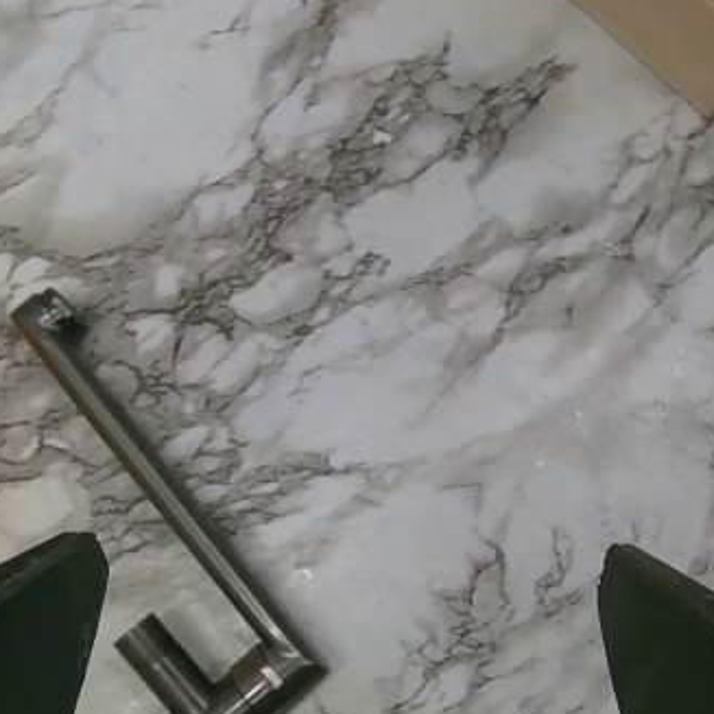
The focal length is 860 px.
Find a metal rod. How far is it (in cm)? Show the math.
Location: (51, 326)
Edge pixels: (31, 300), (299, 658)
Apparent size = √((299 - 31)² + (658 - 300)²) = 447 px
Real size ≈ 17.9 cm
Distance from the camera = focal length · real size / apparent size = 860 · 17.9 / 447 = 34.4 cm
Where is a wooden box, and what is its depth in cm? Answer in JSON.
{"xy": [682, 27], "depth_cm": 34.1}
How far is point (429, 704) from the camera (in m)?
0.339
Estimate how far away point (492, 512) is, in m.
0.349
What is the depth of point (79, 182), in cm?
37.6
